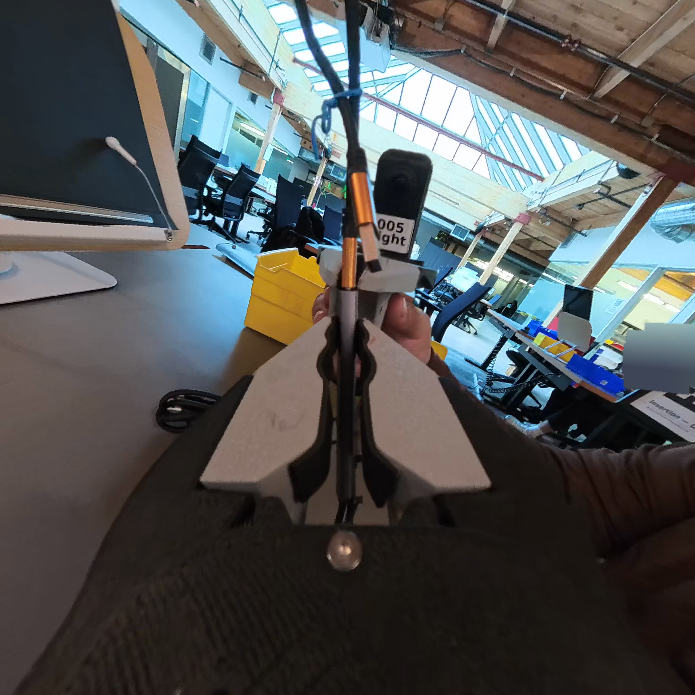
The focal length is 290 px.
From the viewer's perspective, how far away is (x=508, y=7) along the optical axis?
2615 mm

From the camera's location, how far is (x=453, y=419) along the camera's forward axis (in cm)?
7.9

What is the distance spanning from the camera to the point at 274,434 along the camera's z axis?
0.246 feet

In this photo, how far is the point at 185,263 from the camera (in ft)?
1.75

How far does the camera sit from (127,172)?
0.982ft

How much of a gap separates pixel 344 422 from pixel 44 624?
146 millimetres

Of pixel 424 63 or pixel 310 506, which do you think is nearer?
pixel 310 506

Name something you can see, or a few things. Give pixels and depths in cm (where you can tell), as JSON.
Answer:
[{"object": "limp cable", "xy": [338, 86]}, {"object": "hub", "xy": [348, 375], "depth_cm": 13.0}]

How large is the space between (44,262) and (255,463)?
437 millimetres

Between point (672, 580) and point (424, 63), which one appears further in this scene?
point (424, 63)

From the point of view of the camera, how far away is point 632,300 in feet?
14.39

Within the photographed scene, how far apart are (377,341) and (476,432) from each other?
0.05m

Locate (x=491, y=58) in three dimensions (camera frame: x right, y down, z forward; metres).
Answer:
(1.609, -3.220, 3.252)

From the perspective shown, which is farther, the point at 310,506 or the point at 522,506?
the point at 310,506

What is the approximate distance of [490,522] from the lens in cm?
5.7

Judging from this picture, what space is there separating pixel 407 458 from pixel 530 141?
6810 mm

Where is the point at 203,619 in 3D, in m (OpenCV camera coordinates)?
(-0.021, 0.040, 0.042)

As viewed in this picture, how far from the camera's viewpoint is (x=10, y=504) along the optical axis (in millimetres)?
145
